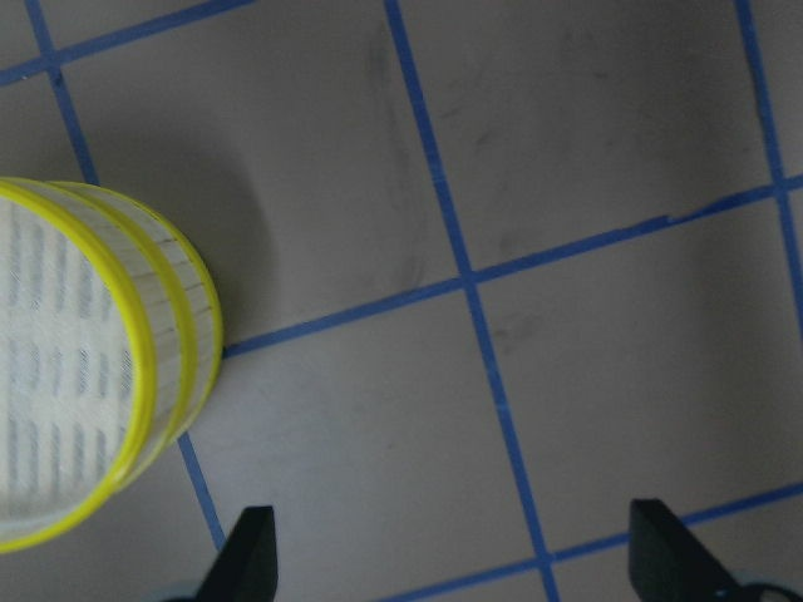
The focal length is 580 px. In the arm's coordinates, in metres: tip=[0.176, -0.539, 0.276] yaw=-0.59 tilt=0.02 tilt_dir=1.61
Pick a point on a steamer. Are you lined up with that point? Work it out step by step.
Steamer: at (75, 389)
Going straight down, the gripper lands at: (425, 349)
Gap right in the picture ≈ -0.210 m
Gap up in the picture ≈ -0.006 m
Picture right, in the arm's axes = (cos(yaw), sin(yaw)) = (cos(-0.59), sin(-0.59)) = (0.831, -0.556)
Picture up, in the arm's axes = (-sin(yaw), cos(yaw)) = (0.556, 0.831)
Move = gap right * picture right + gap up * picture up = -0.210 * (0.831, -0.556) + (-0.006) * (0.556, 0.831) = (-0.178, 0.112) m
New position = tip + move = (0.176, -0.539) + (-0.178, 0.112) = (-0.002, -0.427) m
Length of the move = sqrt((-0.178)^2 + 0.112^2) = 0.210 m
Lined up (within 0.02 m)? 0.210 >= 0.02, so no
